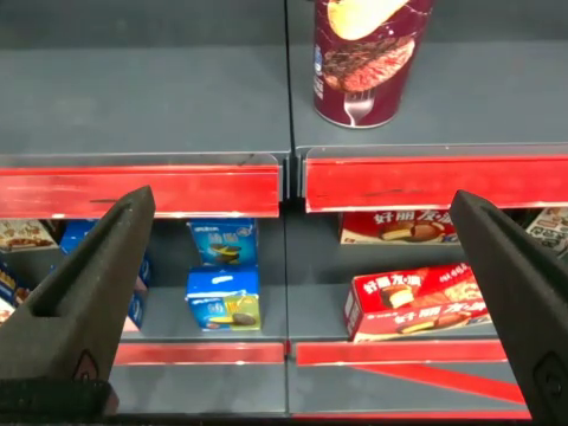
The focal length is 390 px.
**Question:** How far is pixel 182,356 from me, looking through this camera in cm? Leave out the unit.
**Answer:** 55.9

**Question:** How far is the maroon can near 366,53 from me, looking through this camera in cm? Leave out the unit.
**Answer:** 24.0

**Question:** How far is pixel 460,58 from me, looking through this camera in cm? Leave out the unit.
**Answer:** 33.3

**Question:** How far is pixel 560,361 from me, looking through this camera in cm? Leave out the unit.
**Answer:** 7.9

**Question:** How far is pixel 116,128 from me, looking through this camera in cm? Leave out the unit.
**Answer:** 29.8

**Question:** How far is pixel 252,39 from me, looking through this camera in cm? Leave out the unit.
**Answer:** 37.0

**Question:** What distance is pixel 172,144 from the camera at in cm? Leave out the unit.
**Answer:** 28.2

